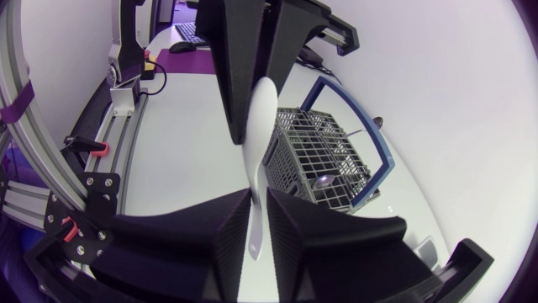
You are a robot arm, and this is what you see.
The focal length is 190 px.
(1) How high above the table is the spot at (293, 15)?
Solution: 0.308 meters
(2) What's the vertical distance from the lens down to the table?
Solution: 0.315 meters
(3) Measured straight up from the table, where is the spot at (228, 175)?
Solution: 0.000 meters
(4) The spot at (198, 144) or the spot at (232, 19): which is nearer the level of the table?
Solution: the spot at (198, 144)
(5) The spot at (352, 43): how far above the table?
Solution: 0.304 meters
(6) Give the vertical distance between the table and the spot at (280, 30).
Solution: 0.299 meters
